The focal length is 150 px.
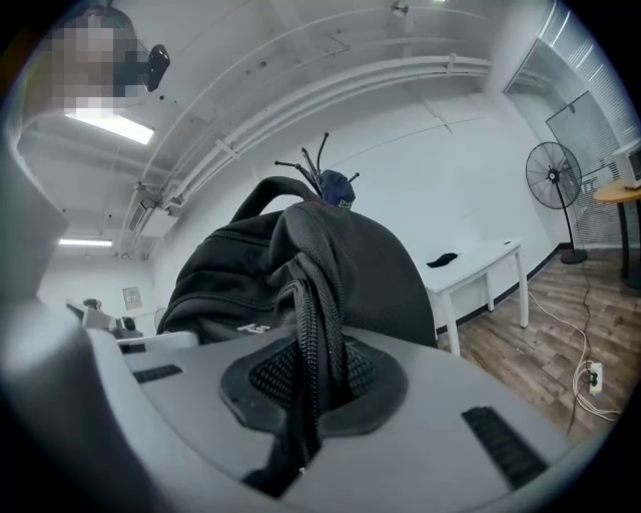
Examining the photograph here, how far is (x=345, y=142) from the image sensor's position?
1556 mm

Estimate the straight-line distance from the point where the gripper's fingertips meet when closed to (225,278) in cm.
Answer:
11.4

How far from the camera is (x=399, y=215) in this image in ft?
4.576

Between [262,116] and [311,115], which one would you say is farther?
[311,115]

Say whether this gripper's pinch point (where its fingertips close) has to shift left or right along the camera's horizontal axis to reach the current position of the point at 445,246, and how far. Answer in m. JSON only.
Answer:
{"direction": "right", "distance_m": 1.242}

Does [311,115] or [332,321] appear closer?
[332,321]

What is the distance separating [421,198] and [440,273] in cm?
77.9

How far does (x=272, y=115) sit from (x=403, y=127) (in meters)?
1.493

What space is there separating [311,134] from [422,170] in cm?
140.6

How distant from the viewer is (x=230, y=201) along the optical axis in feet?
6.520

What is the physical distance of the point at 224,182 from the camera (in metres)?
2.041

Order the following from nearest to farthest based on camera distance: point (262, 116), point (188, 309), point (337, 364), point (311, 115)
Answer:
point (337, 364) → point (188, 309) → point (262, 116) → point (311, 115)

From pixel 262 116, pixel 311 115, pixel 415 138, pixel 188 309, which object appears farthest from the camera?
pixel 311 115

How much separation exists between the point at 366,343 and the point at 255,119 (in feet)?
6.326

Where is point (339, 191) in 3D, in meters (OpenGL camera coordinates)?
(0.069, 0.235, -0.560)

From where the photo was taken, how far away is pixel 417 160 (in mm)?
1331

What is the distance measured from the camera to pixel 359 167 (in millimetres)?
1511

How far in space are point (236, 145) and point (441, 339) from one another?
3.099 m

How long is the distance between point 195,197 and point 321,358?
336.7 centimetres

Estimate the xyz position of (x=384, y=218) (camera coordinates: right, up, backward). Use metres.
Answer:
(0.633, 0.337, -1.436)

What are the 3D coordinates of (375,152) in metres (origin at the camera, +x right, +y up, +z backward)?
(0.603, 1.114, -1.460)

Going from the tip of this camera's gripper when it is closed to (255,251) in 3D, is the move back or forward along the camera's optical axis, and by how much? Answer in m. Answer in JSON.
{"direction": "forward", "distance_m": 0.058}

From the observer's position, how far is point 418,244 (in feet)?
4.397

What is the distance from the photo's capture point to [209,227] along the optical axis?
2111mm

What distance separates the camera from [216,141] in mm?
1230

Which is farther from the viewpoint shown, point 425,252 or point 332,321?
point 425,252

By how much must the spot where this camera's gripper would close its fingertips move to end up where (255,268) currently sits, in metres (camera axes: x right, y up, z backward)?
(-0.066, 0.036, -0.054)
